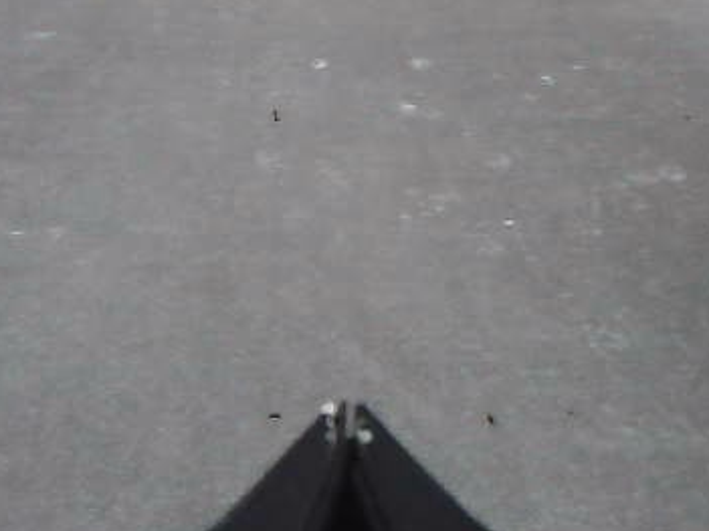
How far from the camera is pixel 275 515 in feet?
0.32

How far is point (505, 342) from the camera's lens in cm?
34.7

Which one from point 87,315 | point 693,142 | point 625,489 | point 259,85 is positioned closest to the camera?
point 625,489

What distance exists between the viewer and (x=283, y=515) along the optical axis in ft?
0.32

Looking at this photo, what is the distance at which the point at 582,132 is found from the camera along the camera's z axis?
1.661ft

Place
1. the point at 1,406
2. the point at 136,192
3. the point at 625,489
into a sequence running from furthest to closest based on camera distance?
the point at 136,192, the point at 1,406, the point at 625,489

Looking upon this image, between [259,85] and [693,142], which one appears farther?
[259,85]

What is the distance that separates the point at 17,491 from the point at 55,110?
285 mm

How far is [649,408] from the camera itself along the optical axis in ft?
1.04

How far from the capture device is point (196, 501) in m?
0.28

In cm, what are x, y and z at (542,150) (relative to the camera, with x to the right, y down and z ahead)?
(10.0, -6.1, 48.8)

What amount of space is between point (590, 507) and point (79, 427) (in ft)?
0.54

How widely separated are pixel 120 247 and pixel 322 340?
0.350 feet

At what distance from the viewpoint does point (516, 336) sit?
13.81 inches

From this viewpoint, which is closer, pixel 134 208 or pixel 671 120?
pixel 134 208

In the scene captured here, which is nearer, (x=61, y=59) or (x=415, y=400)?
(x=415, y=400)

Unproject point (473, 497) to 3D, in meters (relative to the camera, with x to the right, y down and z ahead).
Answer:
(0.036, 0.071, 0.282)

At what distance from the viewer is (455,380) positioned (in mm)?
328

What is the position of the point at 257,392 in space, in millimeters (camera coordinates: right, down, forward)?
(-34, 44, 318)

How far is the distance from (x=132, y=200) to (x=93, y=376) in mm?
126

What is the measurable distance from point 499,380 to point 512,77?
0.967 ft

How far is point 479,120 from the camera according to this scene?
518mm

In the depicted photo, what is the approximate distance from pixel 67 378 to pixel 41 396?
0.038ft
